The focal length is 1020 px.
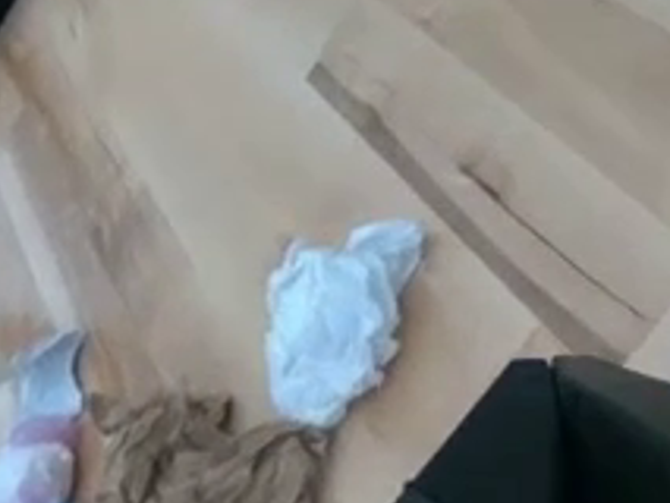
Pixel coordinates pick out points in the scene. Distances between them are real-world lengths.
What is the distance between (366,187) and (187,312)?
0.11m

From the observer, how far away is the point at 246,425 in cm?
38.0

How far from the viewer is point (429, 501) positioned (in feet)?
0.24

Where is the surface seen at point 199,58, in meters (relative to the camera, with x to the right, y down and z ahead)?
(-0.061, -0.090, 0.481)

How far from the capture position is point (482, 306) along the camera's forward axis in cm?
31.0

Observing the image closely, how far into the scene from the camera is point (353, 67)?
0.39 m

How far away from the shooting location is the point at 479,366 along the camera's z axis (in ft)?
1.00

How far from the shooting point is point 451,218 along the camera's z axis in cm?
33.0

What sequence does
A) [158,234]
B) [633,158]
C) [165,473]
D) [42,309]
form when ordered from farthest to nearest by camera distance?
[42,309], [158,234], [165,473], [633,158]

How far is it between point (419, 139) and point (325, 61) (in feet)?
0.24

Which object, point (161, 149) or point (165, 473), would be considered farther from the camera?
point (161, 149)

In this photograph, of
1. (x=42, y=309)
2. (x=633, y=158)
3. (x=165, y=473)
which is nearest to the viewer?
(x=633, y=158)

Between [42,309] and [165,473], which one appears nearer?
[165,473]

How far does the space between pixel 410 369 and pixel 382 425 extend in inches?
0.81

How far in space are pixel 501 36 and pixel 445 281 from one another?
0.279 ft

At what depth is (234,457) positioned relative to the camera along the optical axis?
353 mm

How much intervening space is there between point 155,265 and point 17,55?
0.26 metres

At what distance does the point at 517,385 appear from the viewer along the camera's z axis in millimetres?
95

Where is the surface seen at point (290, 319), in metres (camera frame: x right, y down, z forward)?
(-0.013, 0.022, 0.336)

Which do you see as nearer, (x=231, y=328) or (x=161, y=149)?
(x=231, y=328)

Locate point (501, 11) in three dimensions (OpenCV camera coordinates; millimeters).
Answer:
(57, -82, 338)

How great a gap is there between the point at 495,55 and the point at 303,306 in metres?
0.10

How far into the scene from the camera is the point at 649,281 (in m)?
0.27
